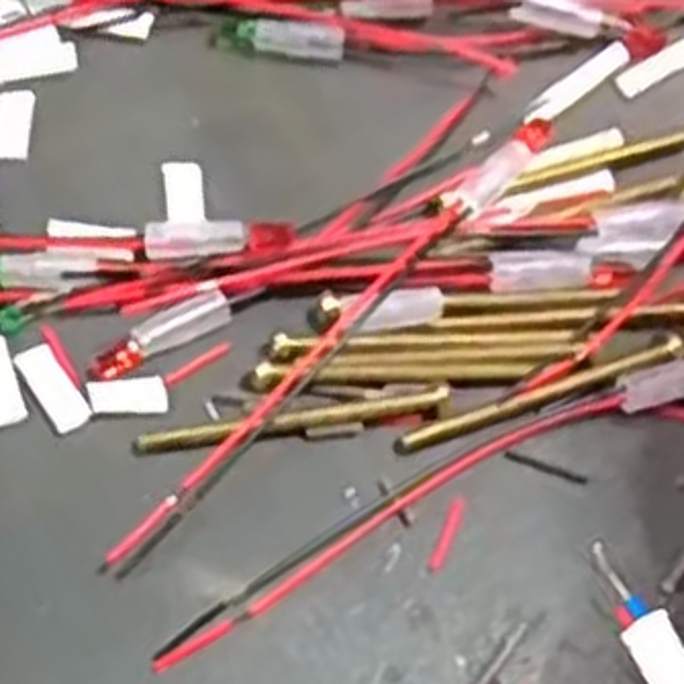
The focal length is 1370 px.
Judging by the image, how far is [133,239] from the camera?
265 mm

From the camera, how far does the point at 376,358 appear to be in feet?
0.841

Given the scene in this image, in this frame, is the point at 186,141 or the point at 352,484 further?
the point at 186,141

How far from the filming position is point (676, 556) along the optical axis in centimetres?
24.5

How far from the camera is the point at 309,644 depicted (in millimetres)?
227

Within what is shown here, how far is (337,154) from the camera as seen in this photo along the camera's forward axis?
11.22 inches

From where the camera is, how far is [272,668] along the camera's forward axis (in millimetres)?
224

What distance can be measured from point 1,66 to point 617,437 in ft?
0.480

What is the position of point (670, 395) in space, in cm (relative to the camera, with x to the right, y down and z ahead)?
(5.9, 1.0, 25.9)

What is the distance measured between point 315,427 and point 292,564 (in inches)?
1.09

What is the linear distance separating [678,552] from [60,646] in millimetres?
109

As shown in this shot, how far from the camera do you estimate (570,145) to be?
286mm

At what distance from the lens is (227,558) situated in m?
0.235

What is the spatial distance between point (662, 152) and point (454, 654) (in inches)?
4.73

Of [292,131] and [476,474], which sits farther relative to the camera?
[292,131]

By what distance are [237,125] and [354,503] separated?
8.8cm

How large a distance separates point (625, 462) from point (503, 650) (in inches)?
1.76

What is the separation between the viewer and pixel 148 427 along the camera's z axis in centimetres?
24.5

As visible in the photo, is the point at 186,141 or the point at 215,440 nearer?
the point at 215,440

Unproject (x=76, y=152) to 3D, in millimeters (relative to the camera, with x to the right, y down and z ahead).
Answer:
(-54, -38, 280)

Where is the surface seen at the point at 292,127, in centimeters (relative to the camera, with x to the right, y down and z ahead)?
(-1.0, -4.3, 28.8)
